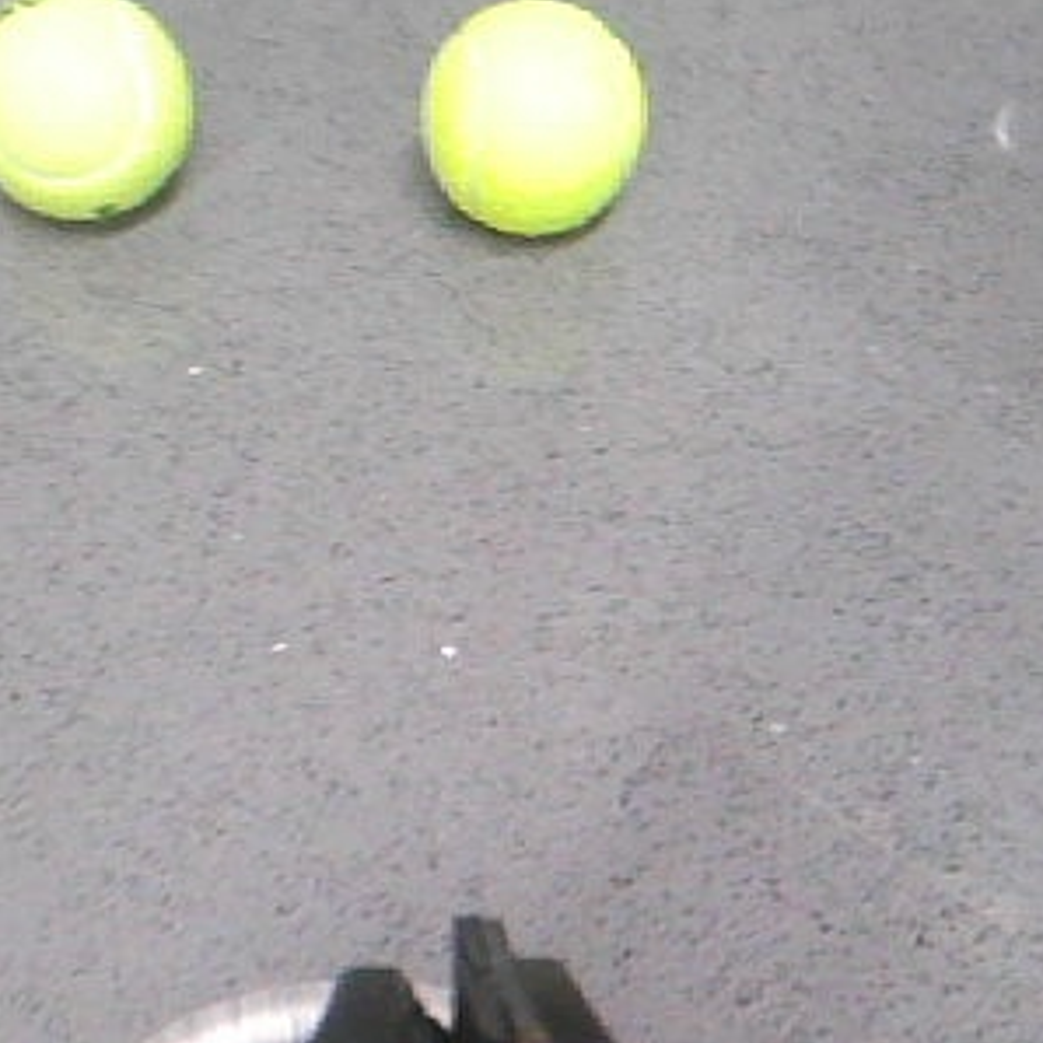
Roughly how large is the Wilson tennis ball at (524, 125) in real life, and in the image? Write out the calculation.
True size ≈ 6.6 cm
Edge pixels: (451, 199), (614, 36)
Size in pixels = √((614 − 451)² + (199 − 36)²) = 231 px
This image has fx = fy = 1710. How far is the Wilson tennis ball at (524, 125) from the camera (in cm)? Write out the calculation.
Distance from the camera = focal length × true size / size in pixels = 1710 × 6.6 / 231 = 48.9 cm
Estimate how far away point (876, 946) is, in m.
0.407
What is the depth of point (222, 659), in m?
0.455
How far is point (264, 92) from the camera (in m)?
0.584
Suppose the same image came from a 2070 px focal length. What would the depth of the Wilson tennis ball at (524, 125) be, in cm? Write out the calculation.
Distance from the camera = focal length × true size / size in pixels = 2070 × 6.6 / 231 = 59.1 cm
